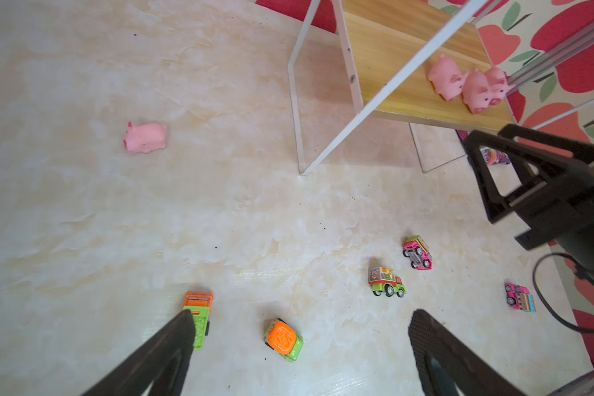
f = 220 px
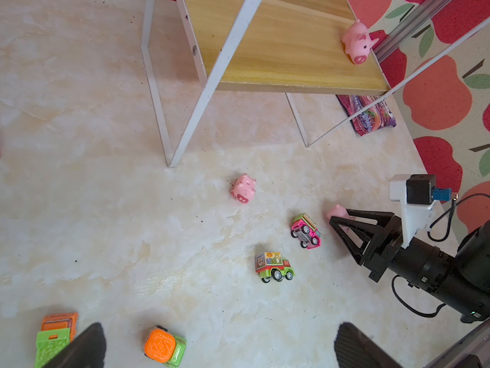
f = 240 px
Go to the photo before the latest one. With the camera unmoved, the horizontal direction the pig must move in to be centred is left.
